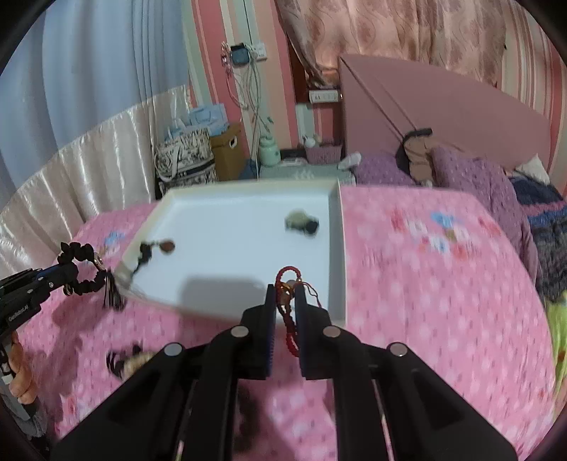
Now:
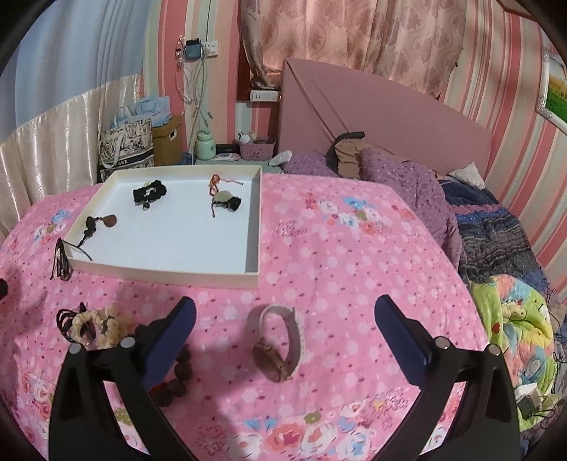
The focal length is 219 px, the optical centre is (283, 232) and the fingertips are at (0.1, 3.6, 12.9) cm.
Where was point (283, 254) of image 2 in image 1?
[371, 292]
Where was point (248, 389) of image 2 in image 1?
[319, 447]
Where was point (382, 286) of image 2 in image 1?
[473, 326]
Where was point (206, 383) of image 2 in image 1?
[274, 439]
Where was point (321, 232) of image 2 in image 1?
[412, 261]
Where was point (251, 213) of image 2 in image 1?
[331, 237]
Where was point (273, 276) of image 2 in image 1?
[360, 320]
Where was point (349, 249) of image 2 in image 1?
[442, 281]
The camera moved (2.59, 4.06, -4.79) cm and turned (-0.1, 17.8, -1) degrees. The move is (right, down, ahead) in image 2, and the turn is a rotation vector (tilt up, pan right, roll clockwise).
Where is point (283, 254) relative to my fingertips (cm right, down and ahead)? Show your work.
In image 1: (371, 292)
Lens distortion: too large to triangulate
Depth ≈ 31.0 cm
Right of the camera = (x − centre x) × depth ÷ focal length = (283 − 283) × 31.0 ÷ 219 = 0.0 cm
Down from the camera = (y − centre y) × depth ÷ focal length = (254 − 232) × 31.0 ÷ 219 = 3.1 cm
From the fingertips = (right, down, depth) − fingertips = (0.0, 3.1, 31.0) − (0.1, 3.6, 12.9) = (-0.1, -0.5, 18.1) cm
Between the fingers? no
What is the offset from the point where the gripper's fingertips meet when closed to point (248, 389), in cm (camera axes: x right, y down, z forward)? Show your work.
In image 1: (319, 447)
Lens distortion: too large to triangulate
Depth ≈ 17.9 cm
Right of the camera ≈ -3.6 cm
Down from the camera ≈ 16.0 cm
From the fingertips = (right, down, depth) − fingertips = (-3.6, 16.0, 17.9) − (0.1, 3.6, 12.9) = (-3.7, 12.4, 5.0) cm
Between the fingers? no
